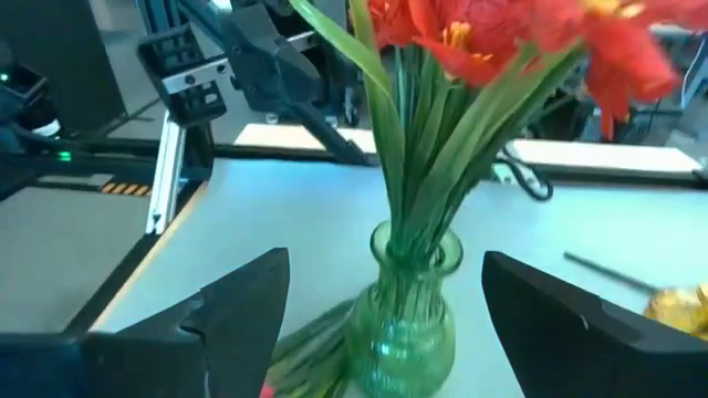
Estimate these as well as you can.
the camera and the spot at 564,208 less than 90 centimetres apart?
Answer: Yes.
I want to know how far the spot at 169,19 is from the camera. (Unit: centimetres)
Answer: 36.3 centimetres.
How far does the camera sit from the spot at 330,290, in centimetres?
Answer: 33.1 centimetres.
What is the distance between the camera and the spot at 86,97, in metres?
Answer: 2.261 metres.
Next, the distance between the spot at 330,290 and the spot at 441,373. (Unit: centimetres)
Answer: 14.8 centimetres.
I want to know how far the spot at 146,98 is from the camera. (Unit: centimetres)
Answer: 288.0 centimetres.
